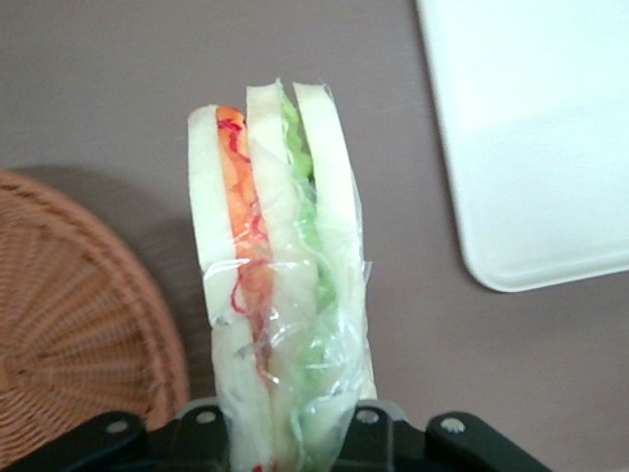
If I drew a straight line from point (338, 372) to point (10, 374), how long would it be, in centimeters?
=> The Euclidean distance from point (338, 372) to point (10, 374) measures 33.5cm.
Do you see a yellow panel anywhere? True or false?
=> false
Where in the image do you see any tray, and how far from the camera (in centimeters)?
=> (593, 82), 33.3cm
